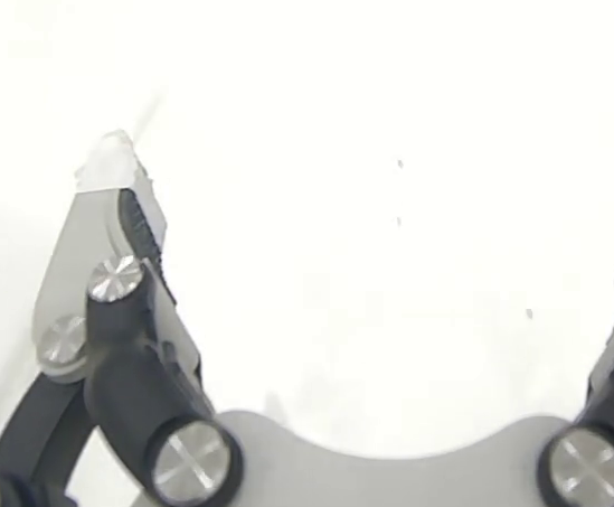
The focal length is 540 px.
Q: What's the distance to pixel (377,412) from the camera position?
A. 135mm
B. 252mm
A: B
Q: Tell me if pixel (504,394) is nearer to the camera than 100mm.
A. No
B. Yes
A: A
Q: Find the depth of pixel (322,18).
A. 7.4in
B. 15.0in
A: B
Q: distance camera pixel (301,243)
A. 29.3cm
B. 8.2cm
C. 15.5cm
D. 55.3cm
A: A
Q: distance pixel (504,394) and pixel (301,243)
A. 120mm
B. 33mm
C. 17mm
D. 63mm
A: A
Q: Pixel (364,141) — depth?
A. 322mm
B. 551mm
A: A
